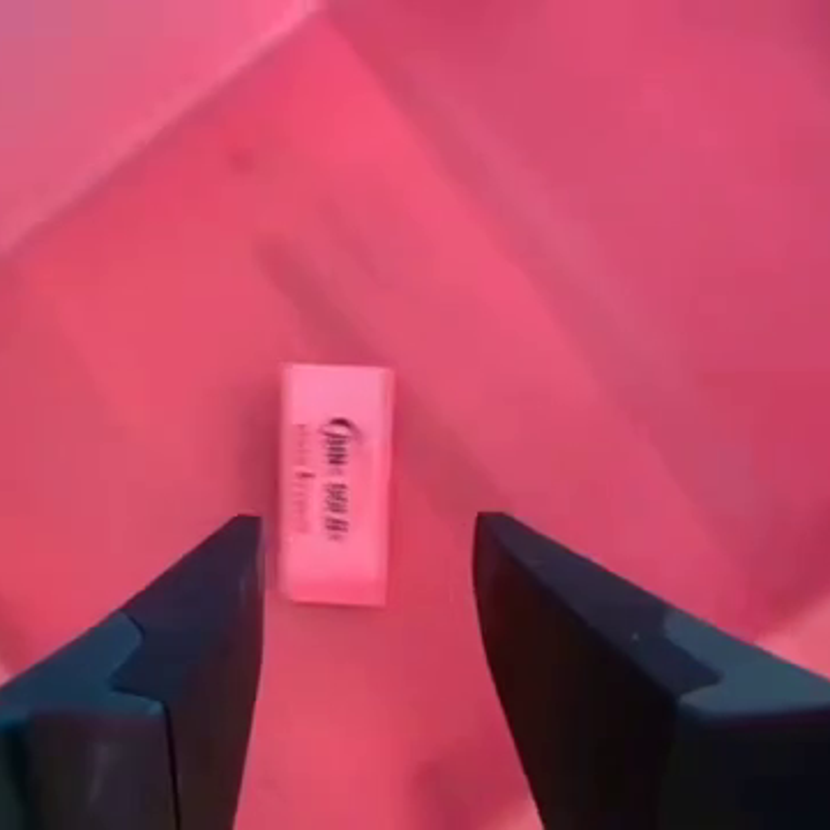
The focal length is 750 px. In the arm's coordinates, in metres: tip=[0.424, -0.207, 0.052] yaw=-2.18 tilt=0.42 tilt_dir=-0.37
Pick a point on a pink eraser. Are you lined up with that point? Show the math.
Pink eraser: pixel (335, 395)
Where the gripper would land: (381, 516)
Offset right in the image ≈ -0.009 m
Offset up in the image ≈ 0.025 m
Image right, in the arm's axes = (cos(yaw), sin(yaw)) = (cos(-2.18), sin(-2.18)) = (-0.572, -0.820)
Image up, in the arm's axes = (-sin(yaw), cos(yaw)) = (0.820, -0.572)
Move = offset right · image right + offset up · image up = -0.009 · (-0.572, -0.820) + 0.025 · (0.820, -0.572) = (0.026, -0.007) m
New position = tip + move = (0.424, -0.207) + (0.026, -0.007) = (0.450, -0.214) m
Distance to move = √(0.026² + (-0.007)²) = 0.027 m
Lined up (within 0.02 m)? 0.027 ≥ 0.02, so no
